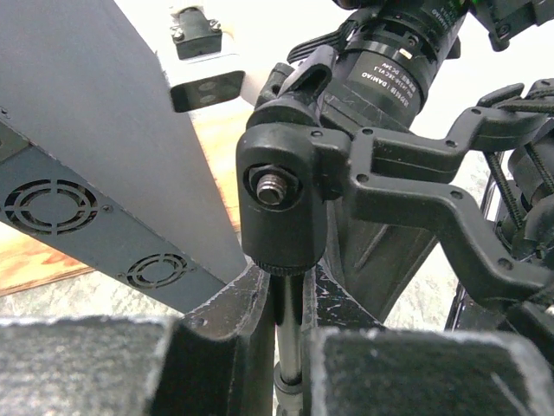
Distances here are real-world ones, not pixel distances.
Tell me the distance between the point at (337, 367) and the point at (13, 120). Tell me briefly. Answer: Best guess: 175 mm.
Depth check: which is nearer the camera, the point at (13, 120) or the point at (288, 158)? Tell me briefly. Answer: The point at (288, 158) is closer to the camera.
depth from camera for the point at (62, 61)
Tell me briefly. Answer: Depth: 240 mm.
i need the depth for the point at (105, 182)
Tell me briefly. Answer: Its depth is about 200 mm.
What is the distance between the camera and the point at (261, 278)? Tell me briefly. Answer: 105 mm or so.
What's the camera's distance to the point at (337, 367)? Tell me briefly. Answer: The point at (337, 367) sits about 32 mm away.
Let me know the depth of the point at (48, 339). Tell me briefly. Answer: I'd estimate 36 mm.
